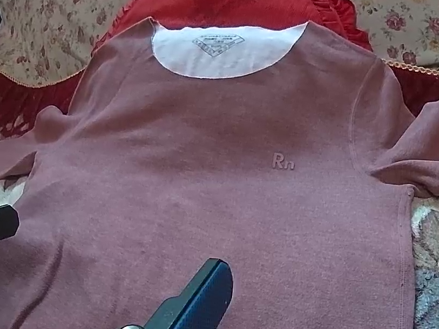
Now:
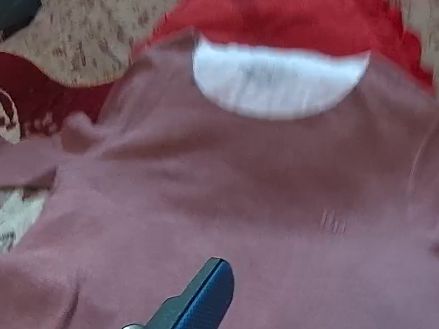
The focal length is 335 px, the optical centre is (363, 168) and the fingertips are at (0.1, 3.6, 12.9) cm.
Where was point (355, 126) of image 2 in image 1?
[298, 79]
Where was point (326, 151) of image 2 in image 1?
[274, 103]
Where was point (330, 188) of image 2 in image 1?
[279, 134]
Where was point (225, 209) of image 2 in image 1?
[190, 162]
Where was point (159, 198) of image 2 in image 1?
[130, 162]
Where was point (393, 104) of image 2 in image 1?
[330, 58]
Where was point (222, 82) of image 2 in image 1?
[179, 55]
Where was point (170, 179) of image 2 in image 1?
[139, 144]
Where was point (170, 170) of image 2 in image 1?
[138, 137]
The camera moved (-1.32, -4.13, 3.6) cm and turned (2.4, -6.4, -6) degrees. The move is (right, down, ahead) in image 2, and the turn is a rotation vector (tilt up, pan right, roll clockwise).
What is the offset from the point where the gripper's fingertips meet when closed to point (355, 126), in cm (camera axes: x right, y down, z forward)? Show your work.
Same point in image 1: (298, 79)
Lens distortion: too large to triangulate
Depth by eye ≈ 29.0 cm
Right of the camera = (x - centre x) · depth / focal length = (355 - 363) · 29.0 / 335 = -0.7 cm
Down from the camera = (y - centre y) · depth / focal length = (126 - 168) · 29.0 / 335 = -3.6 cm
Offset = (right, down, depth) - fingertips = (-0.7, -3.6, 29.0) - (0.1, 3.6, 12.9) = (-0.8, -7.2, 16.1) cm
Between the fingers? no
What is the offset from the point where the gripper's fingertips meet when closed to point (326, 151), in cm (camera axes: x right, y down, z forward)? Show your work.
Same point in image 1: (274, 103)
Lens distortion: too large to triangulate
Depth by eye ≈ 27.9 cm
Right of the camera = (x - centre x) · depth / focal length = (326 - 363) · 27.9 / 335 = -3.1 cm
Down from the camera = (y - centre y) · depth / focal length = (151 - 168) · 27.9 / 335 = -1.4 cm
Offset = (right, down, depth) - fingertips = (-3.1, -1.4, 27.9) - (0.1, 3.6, 12.9) = (-3.2, -5.0, 15.0) cm
Between the fingers? no
